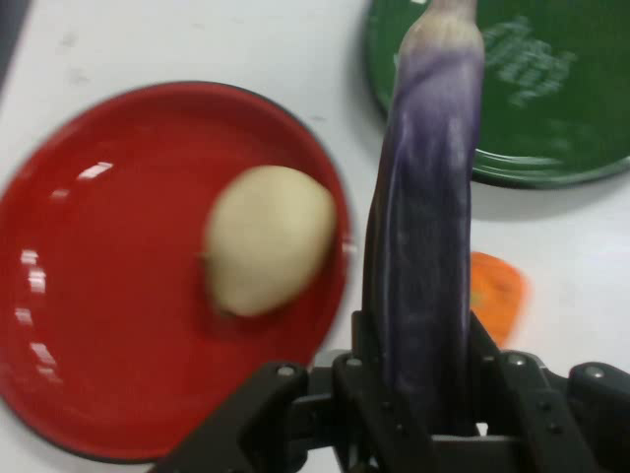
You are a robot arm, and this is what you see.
**Question:** What's the camera's distance to the point at (32, 266)? (Unit: cm)
**Answer:** Roughly 39.7 centimetres from the viewpoint.

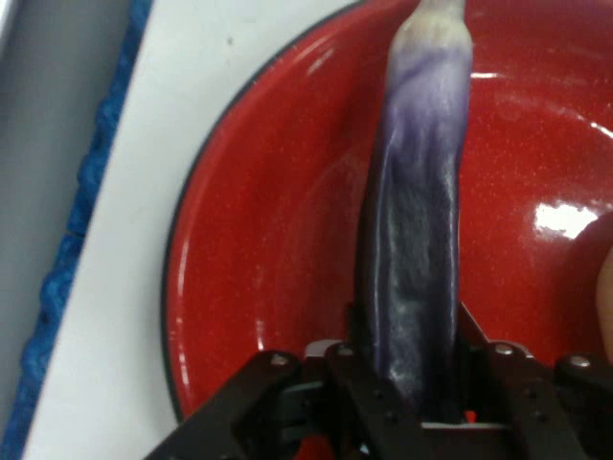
**Question:** What's the camera's distance to the point at (142, 78)? (Unit: cm)
**Answer:** Roughly 26.9 centimetres from the viewpoint.

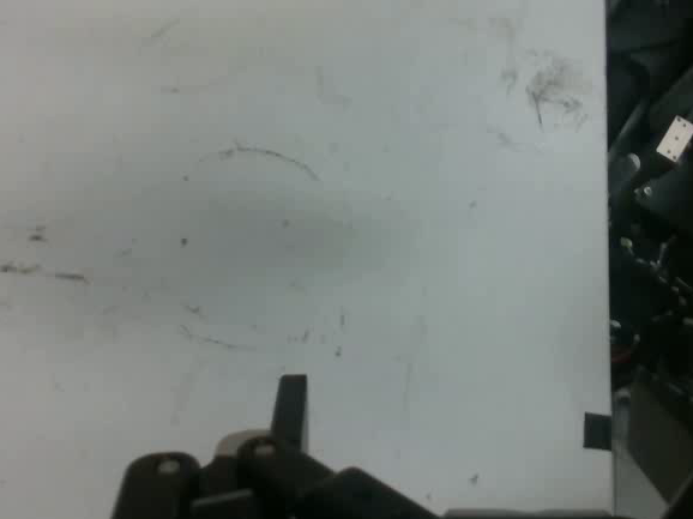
**Question:** What's the camera's distance to the point at (366, 411)? (Unit: cm)
**Answer:** Roughly 35.2 centimetres from the viewpoint.

